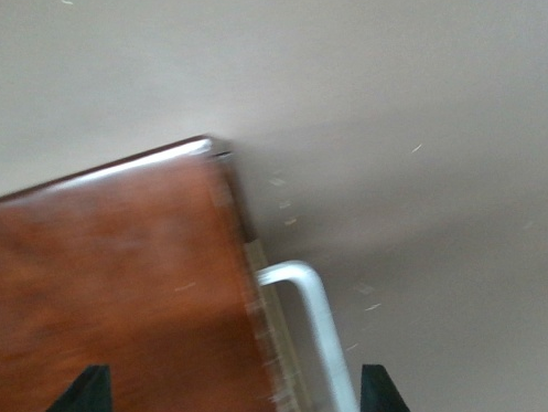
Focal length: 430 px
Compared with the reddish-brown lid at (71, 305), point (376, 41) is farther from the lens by 19 centimetres.
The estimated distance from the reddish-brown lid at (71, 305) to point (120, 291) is 3 centimetres.
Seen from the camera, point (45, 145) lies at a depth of 40 centimetres.
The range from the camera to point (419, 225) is 44 centimetres.
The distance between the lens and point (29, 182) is 41 centimetres.
